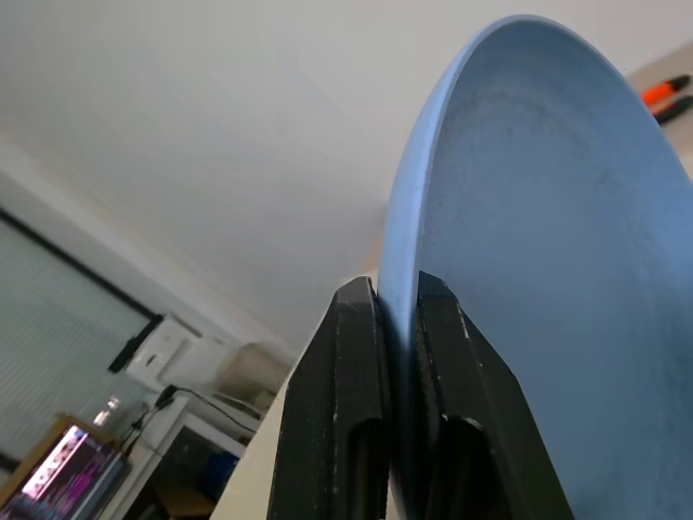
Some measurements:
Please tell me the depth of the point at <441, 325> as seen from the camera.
7.0 centimeters
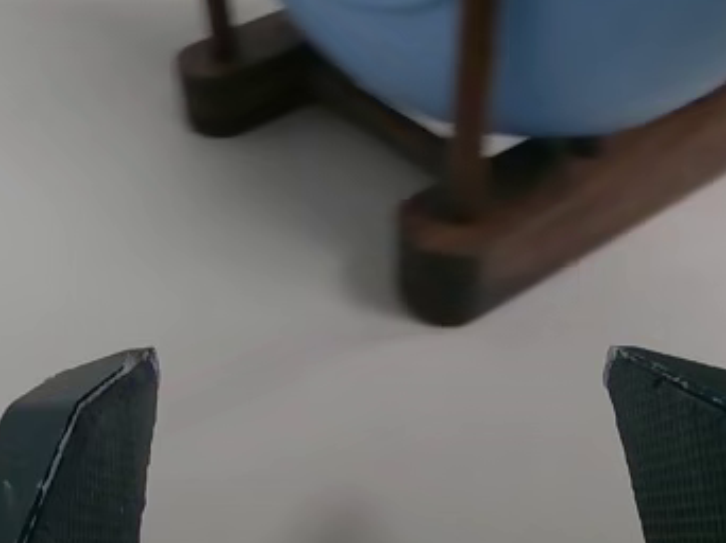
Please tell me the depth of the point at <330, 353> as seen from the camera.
17.9 centimeters
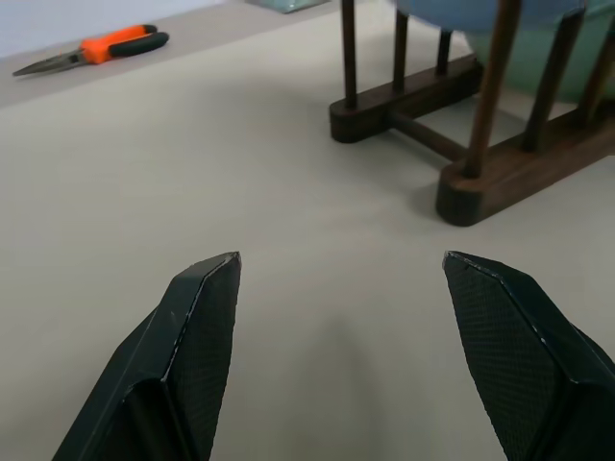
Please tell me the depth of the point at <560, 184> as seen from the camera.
19.9 centimeters
